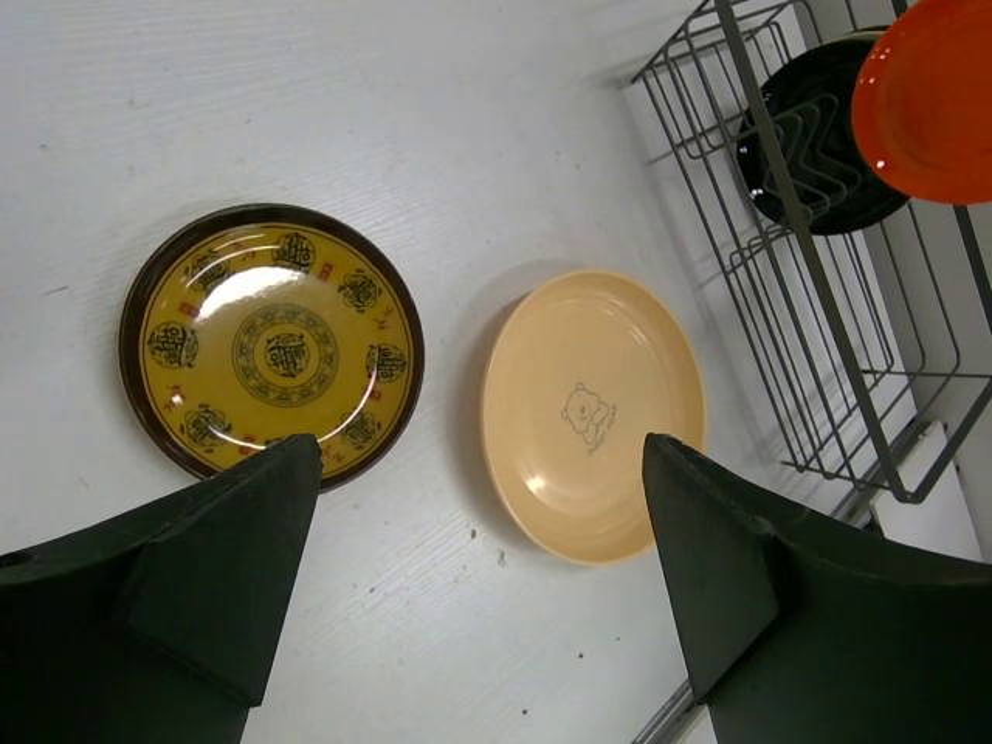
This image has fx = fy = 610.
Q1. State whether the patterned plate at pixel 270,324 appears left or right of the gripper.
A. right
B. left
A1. B. left

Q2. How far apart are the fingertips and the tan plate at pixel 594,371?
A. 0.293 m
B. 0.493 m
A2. A. 0.293 m

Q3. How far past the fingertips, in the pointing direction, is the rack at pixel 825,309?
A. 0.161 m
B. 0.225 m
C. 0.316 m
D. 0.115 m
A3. B. 0.225 m

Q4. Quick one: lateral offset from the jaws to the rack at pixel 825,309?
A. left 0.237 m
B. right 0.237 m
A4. B. right 0.237 m

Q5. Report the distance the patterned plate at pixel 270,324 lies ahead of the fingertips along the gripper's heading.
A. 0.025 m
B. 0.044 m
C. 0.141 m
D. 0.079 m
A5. C. 0.141 m

